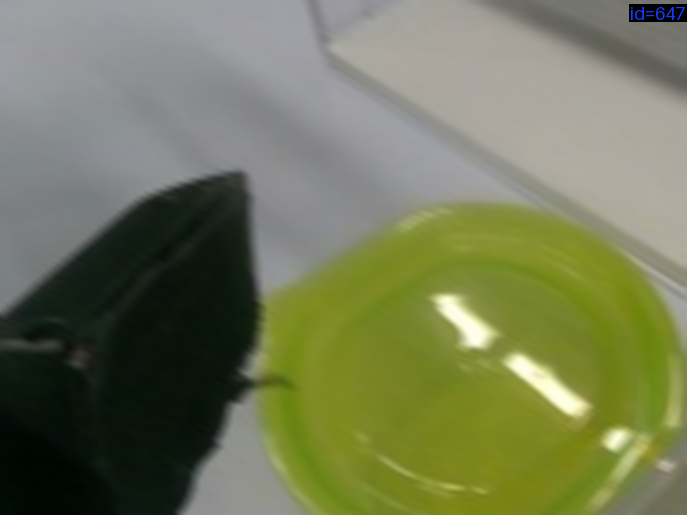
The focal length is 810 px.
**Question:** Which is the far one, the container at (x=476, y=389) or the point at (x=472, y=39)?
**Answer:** The point at (x=472, y=39)

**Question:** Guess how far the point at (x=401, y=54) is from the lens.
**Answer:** 384 mm

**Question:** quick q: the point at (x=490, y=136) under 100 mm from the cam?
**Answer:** Nope

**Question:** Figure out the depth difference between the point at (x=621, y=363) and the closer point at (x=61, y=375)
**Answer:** 128 mm

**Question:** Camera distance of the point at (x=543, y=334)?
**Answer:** 215 mm

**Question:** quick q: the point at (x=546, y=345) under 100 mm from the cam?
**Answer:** Nope

